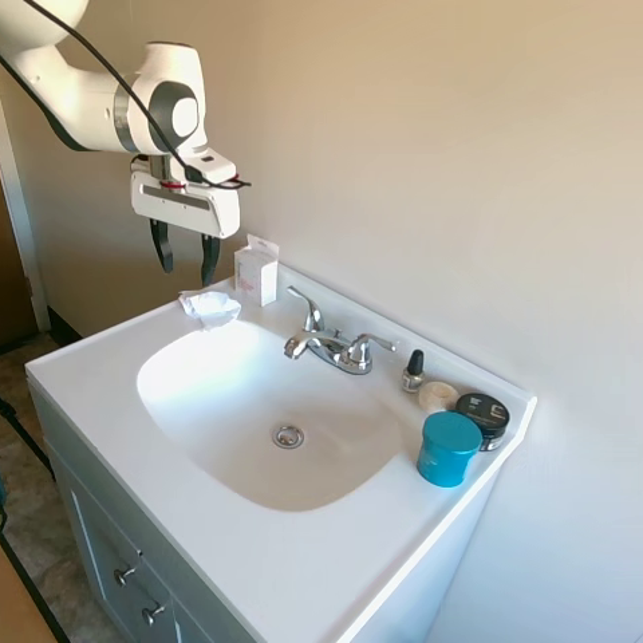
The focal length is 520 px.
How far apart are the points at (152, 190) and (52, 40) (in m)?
0.36
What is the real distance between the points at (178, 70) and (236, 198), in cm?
18.5
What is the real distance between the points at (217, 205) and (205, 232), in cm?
5.8
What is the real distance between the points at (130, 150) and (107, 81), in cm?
8.4
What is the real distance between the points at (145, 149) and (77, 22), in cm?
19.5
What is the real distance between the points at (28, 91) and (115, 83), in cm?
10.0
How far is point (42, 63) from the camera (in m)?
0.57
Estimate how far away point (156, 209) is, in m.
0.83
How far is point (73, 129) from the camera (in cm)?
65.7
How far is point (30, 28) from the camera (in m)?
0.45
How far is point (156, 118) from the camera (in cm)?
62.5
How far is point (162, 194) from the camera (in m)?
0.81
